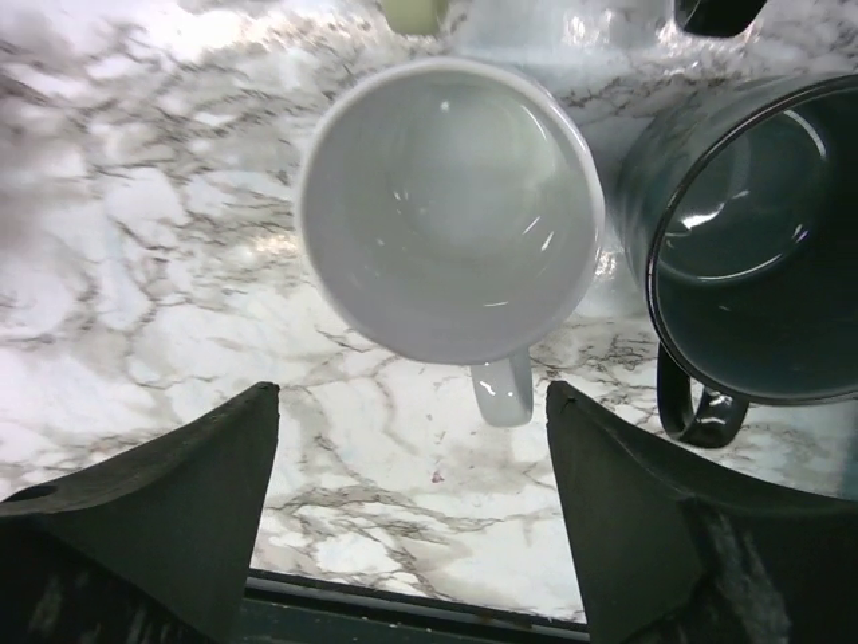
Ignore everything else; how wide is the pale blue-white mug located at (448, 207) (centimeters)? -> 8.6 centimeters.
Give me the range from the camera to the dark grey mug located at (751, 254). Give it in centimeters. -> 21.3 centimeters.
